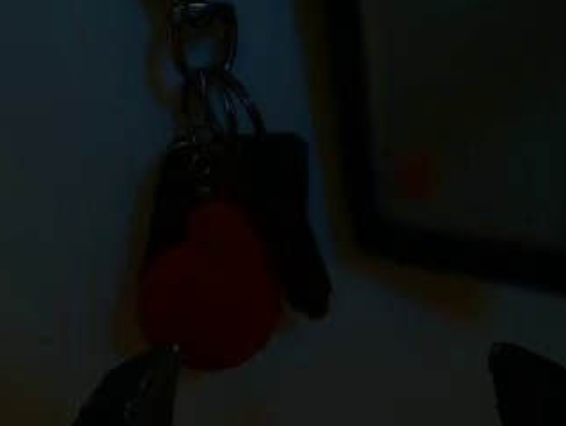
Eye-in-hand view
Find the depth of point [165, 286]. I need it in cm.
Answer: 15.0 centimetres.
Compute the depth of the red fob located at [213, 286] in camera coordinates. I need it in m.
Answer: 0.147 metres.
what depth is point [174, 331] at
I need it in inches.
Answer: 6.0 inches.
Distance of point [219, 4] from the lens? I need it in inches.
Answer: 5.7 inches.
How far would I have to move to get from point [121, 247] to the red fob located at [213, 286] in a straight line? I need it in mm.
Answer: 34 millimetres.
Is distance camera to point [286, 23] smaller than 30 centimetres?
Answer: Yes.
